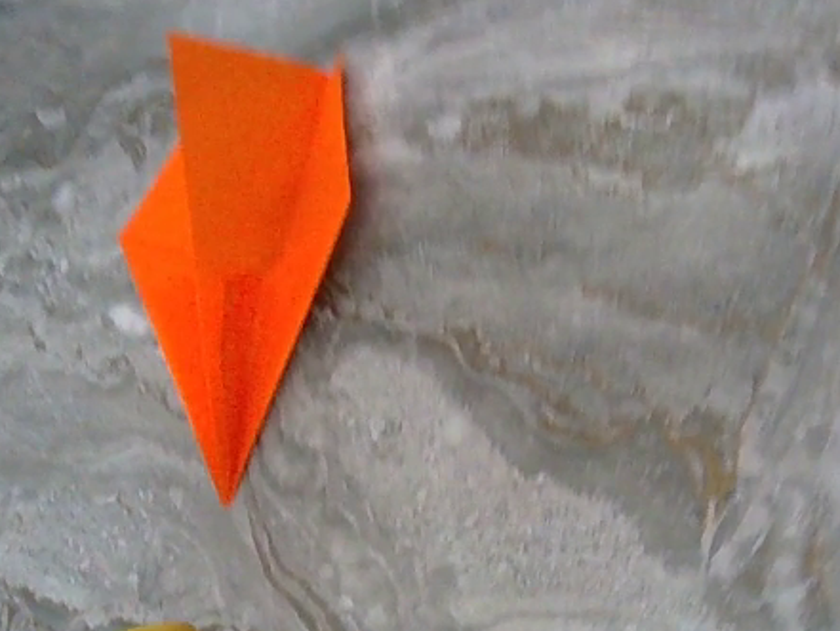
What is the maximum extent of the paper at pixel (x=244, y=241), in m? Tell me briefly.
The maximum extent of the paper at pixel (x=244, y=241) is roughly 0.16 m.
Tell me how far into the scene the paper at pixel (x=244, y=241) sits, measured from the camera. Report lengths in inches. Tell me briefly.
The paper at pixel (x=244, y=241) has a depth from the camera of 13 in.
